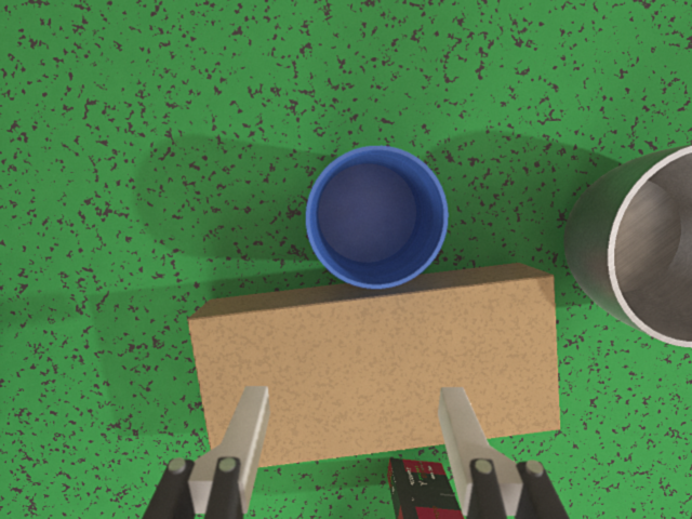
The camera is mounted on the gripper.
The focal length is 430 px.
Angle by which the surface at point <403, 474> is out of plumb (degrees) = 0
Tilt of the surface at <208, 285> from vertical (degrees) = 90
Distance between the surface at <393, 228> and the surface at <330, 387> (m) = 0.103
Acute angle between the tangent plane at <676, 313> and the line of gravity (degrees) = 10
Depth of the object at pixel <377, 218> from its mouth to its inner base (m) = 0.058
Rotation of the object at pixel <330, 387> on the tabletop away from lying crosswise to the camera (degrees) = 7
